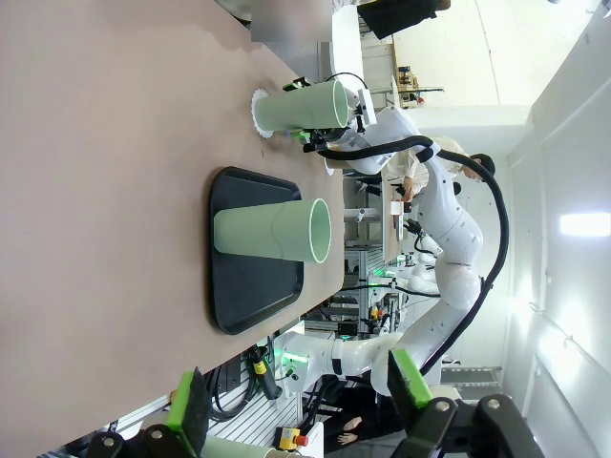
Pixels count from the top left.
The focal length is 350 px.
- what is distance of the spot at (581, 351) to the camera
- Estimated at 79.0 inches.
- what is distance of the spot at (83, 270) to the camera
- Estimated at 11.5 inches.
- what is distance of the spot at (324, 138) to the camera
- Estimated at 25.5 inches.
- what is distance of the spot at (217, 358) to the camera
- Estimated at 20.1 inches.
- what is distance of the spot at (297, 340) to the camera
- Estimated at 39.4 inches.
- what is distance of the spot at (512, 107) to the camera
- Estimated at 116.3 inches.
